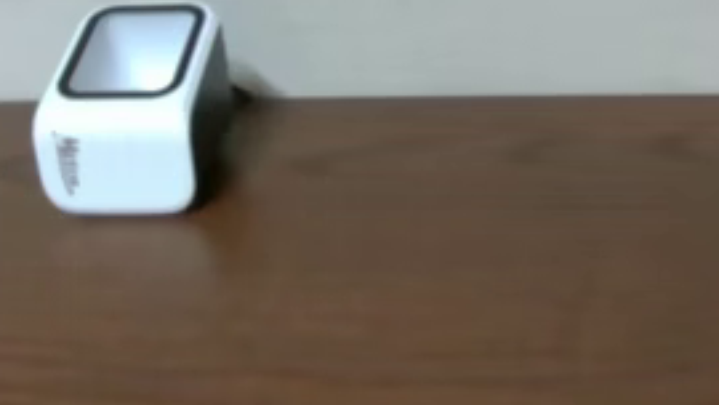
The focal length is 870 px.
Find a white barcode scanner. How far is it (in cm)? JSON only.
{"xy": [137, 105], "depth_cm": 45.0}
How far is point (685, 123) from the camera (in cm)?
56.6
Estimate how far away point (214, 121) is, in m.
0.512
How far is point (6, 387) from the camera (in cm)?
36.3
